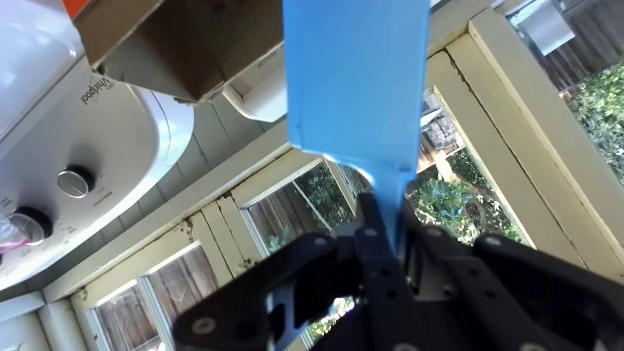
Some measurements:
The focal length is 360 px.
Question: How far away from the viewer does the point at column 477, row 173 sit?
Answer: ~664 mm

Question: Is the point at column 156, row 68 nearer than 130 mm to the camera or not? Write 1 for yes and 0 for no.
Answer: 0

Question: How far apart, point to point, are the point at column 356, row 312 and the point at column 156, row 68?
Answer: ~254 mm

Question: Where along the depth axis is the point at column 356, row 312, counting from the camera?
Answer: ~90 mm

